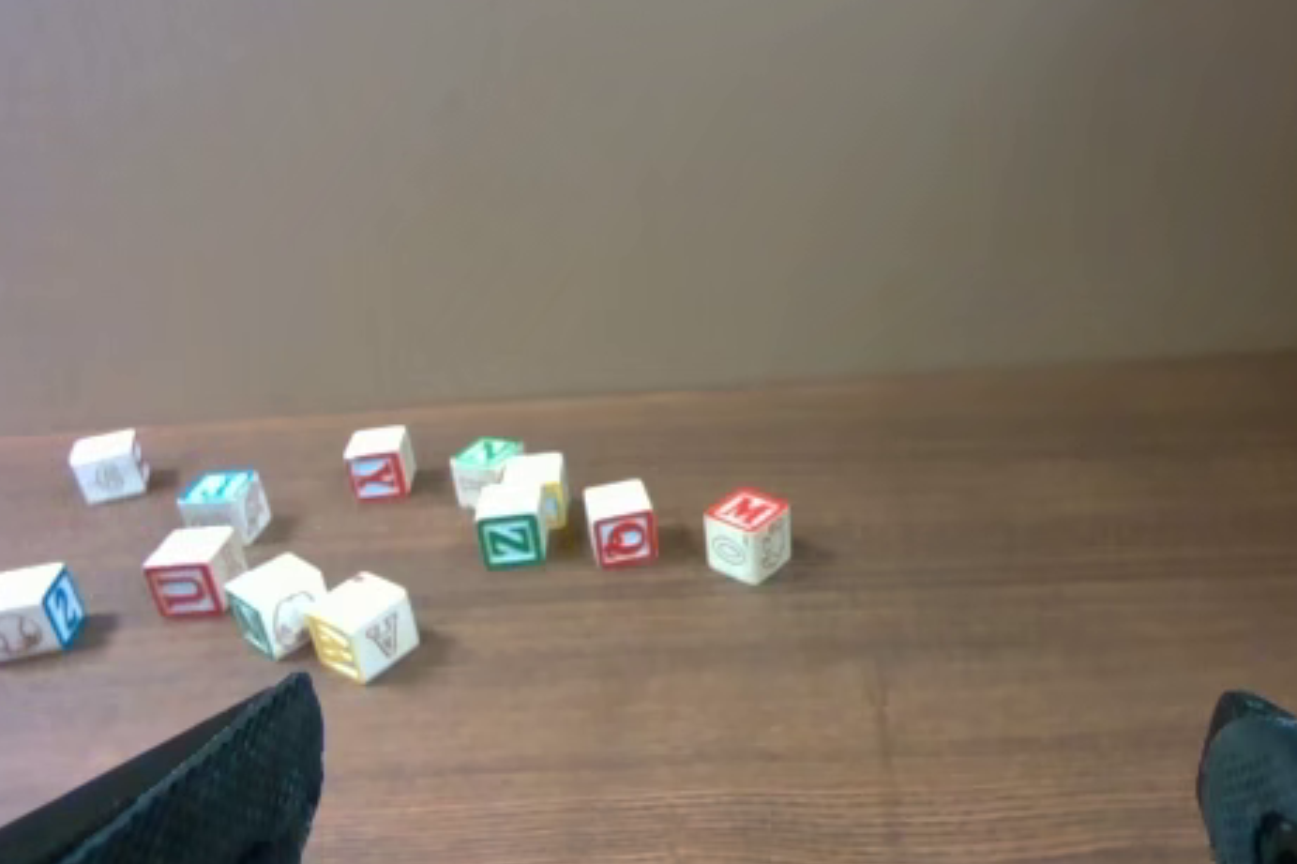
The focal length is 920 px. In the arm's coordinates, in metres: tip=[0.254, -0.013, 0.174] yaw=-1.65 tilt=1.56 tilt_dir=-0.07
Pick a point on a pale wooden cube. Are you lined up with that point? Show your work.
Pale wooden cube: at (23, 609)
Where the gripper would land, going straight down: below the image
Error right in the image: about -0.329 m
Error up in the image: about 0.241 m
Image right, in the arm's axes = (cos(yaw), sin(yaw)) = (cos(-1.65), sin(-1.65)) = (-0.079, -0.997)
Image up, in the arm's axes = (-sin(yaw), cos(yaw)) = (0.997, -0.079)
Move = error right * image right + error up * image up = -0.329 * (-0.079, -0.997) + 0.241 * (0.997, -0.079) = (0.266, 0.309) m
New position = tip + move = (0.254, -0.013) + (0.266, 0.309) = (0.520, 0.296) m
Distance to move = sqrt(0.266^2 + 0.309^2) = 0.408 m
Lined up (within 0.02 m)? 0.408 >= 0.02, so no
